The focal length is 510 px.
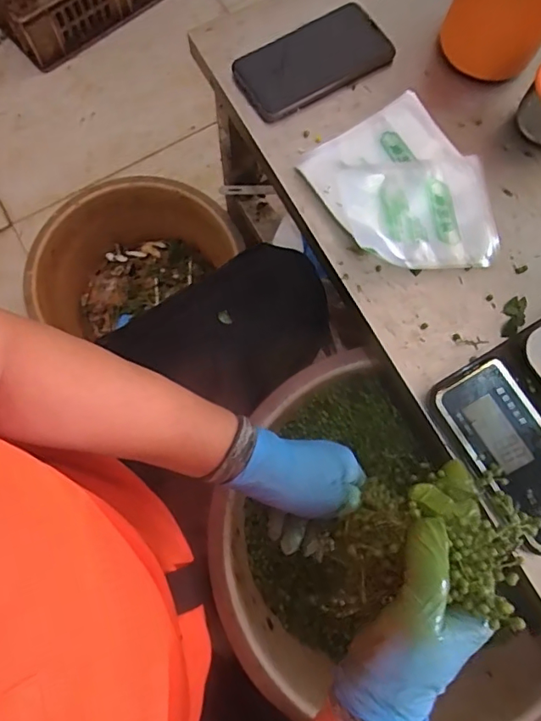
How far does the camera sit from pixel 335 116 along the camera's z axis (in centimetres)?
50.7

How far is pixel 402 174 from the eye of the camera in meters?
0.47

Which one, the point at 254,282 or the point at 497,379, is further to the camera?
the point at 254,282

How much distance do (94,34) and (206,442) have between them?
1129 mm

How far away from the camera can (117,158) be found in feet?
3.41

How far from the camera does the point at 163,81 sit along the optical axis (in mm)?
1096

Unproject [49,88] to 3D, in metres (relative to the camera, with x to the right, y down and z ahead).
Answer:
(-0.465, -0.573, 1.074)

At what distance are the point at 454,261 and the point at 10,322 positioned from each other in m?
0.36

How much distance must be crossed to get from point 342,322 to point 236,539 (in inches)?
11.40

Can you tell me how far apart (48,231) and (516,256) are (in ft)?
2.23

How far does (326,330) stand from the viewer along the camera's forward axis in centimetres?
52.8

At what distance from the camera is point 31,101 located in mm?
1063

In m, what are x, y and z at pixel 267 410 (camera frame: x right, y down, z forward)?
(-0.003, 0.049, 0.506)

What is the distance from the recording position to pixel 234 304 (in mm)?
471

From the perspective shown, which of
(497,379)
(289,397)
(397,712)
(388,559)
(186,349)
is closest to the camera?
(397,712)

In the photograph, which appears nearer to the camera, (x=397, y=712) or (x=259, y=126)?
(x=397, y=712)

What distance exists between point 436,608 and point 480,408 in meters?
0.18

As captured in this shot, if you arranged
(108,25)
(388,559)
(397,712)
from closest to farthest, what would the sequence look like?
(397,712) < (388,559) < (108,25)

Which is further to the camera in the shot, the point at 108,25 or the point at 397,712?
the point at 108,25

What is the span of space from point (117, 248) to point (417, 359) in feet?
2.24

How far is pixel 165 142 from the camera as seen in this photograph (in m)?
1.05

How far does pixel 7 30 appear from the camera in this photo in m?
1.09

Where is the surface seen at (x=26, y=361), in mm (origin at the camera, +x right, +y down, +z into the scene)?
(-150, 1, 314)
